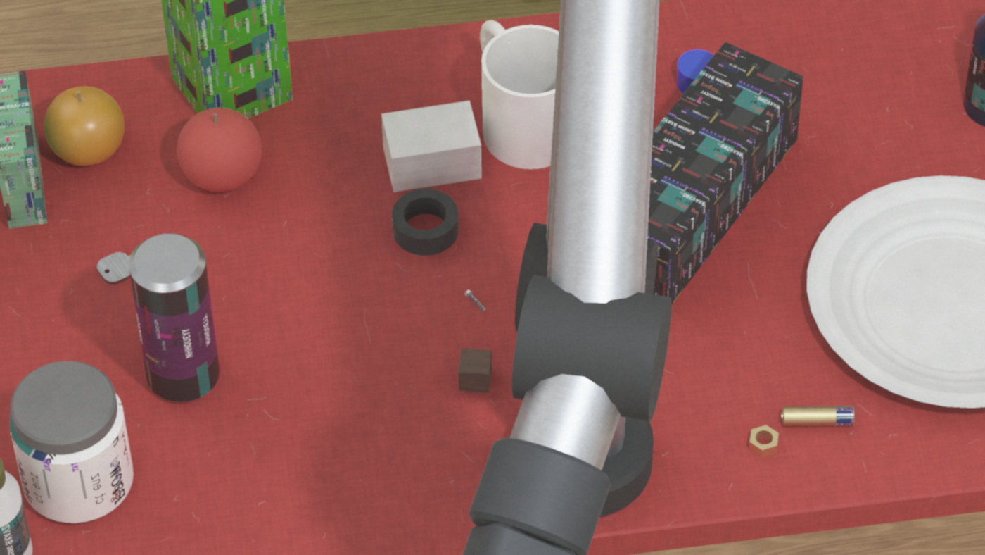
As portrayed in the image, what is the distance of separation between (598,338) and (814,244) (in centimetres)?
56.9

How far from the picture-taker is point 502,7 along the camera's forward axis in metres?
3.49

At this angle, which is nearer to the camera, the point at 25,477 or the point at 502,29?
the point at 25,477

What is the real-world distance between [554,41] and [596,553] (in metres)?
0.41

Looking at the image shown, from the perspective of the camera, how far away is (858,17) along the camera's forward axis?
2.48 m

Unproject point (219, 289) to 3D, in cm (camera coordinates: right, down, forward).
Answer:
(-20.2, 0.9, 230.7)

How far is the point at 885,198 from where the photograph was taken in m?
2.33

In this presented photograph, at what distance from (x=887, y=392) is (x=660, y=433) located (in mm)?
168

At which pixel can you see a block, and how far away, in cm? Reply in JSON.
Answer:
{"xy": [475, 370], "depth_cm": 223.0}

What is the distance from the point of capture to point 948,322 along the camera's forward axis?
2.28 meters

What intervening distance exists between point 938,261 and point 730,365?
18.3cm

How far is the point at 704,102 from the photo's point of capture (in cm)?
232.2

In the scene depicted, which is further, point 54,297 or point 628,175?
point 54,297

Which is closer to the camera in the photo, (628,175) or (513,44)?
(628,175)

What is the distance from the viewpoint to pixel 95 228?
2.35 meters

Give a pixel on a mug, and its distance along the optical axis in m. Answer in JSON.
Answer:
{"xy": [518, 92], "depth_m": 2.415}

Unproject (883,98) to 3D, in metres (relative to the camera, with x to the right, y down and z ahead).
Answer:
(0.303, -0.139, 2.421)

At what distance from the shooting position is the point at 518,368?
180.2 cm

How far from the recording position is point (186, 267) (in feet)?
7.05
